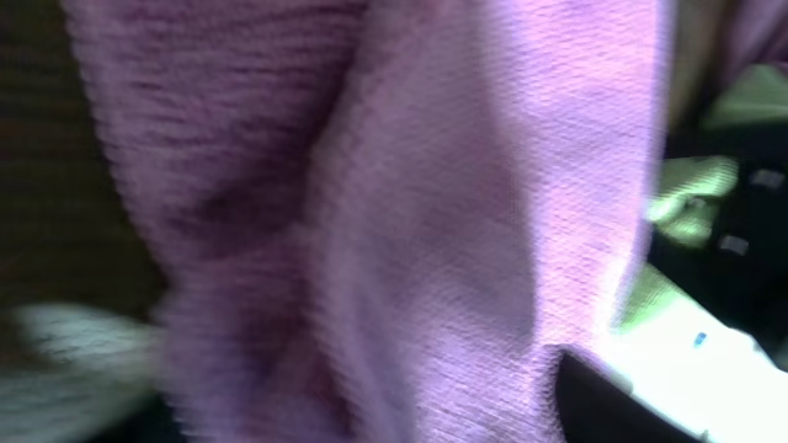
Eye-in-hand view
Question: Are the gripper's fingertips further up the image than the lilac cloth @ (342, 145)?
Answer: no

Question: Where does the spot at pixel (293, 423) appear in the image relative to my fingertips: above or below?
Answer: below

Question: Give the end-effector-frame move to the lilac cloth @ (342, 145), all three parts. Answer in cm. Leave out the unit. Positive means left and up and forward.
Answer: (1.2, 4.8, 2.0)

